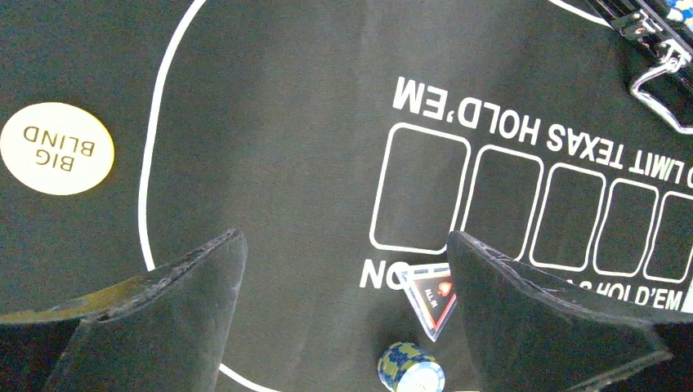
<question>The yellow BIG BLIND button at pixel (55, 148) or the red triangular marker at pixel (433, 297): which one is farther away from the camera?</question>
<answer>red triangular marker</answer>
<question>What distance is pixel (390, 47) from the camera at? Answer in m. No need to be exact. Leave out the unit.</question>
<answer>0.25</answer>
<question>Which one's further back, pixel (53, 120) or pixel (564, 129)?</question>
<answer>pixel (564, 129)</answer>
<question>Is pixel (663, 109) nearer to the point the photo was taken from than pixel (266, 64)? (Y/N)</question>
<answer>N</answer>
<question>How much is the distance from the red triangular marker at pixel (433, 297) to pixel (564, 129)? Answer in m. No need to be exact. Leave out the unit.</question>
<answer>0.19</answer>
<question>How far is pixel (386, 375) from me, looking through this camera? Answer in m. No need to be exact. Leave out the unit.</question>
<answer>0.27</answer>
